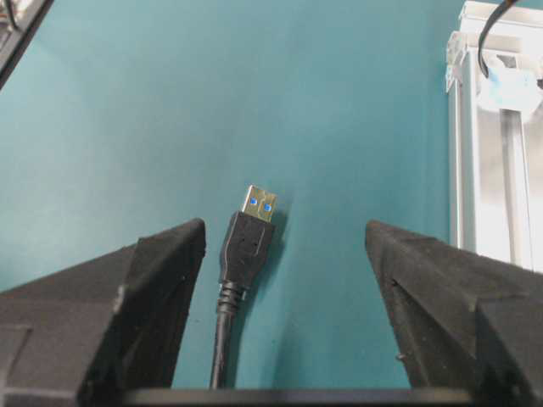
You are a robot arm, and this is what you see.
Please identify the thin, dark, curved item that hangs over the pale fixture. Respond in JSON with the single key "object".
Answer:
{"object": "cable"}
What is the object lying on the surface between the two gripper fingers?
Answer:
It is a USB plug attached to a cable.
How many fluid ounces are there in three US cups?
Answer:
There are 24 US fluid ounces in three US cups.
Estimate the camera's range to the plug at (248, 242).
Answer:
About 20.7 cm
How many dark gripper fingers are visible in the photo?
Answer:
Two gripper fingers
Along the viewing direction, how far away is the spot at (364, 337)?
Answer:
About 20.0 cm
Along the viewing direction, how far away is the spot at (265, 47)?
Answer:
About 26.9 cm
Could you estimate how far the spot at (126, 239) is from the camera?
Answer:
About 21.7 cm
